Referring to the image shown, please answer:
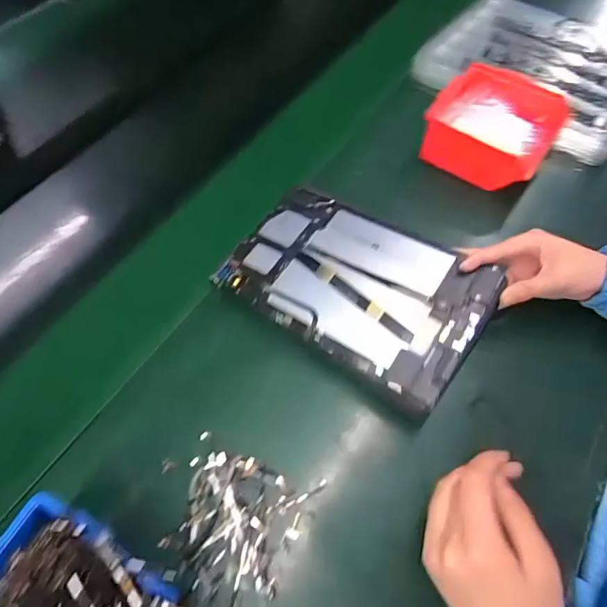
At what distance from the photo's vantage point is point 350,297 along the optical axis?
403mm

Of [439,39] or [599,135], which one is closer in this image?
[599,135]

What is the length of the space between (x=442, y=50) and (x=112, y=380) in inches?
24.14

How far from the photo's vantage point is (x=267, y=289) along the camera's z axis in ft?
1.381

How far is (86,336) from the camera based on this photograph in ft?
1.546

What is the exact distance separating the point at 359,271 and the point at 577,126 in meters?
0.356

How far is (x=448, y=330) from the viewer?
36.9 cm

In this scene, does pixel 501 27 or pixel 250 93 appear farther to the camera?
pixel 250 93

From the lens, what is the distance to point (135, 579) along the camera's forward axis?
28.0cm

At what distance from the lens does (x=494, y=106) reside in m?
0.519

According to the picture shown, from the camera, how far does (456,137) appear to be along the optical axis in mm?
478

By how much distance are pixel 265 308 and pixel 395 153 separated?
1.067 ft

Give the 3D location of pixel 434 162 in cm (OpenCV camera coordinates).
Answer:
(16.3, -17.6, 52.6)

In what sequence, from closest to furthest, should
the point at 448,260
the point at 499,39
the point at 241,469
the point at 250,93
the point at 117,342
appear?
the point at 241,469 → the point at 448,260 → the point at 117,342 → the point at 499,39 → the point at 250,93

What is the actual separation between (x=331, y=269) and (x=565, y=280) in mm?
213

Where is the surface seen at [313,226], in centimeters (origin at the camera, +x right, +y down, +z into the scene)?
(1.1, -8.3, 45.2)

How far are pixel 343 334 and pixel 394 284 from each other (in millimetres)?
71

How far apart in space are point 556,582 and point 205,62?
81.5 cm

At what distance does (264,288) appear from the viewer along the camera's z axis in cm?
42.2

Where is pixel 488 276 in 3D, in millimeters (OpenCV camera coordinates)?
(169, -25, 386)

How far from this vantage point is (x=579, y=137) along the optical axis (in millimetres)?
517

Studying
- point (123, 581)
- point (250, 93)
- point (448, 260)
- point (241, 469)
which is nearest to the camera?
point (123, 581)

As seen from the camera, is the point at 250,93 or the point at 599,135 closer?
the point at 599,135
